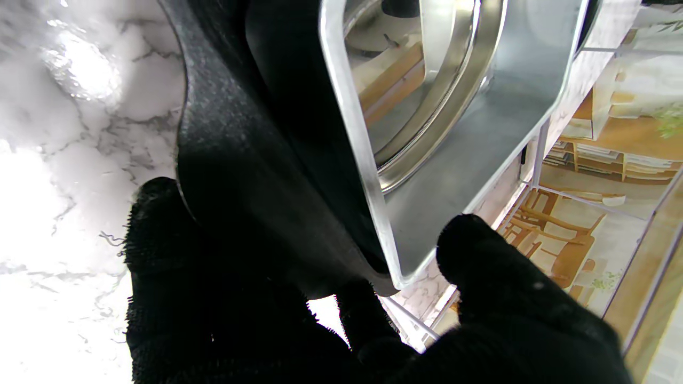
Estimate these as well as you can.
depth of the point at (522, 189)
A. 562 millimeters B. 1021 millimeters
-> A
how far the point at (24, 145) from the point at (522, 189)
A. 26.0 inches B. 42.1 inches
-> A
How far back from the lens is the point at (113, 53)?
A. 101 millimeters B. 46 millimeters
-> A
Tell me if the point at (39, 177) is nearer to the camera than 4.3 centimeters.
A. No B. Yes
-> A
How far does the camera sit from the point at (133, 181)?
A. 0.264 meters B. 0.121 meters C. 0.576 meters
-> B
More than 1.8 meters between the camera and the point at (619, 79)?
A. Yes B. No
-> B
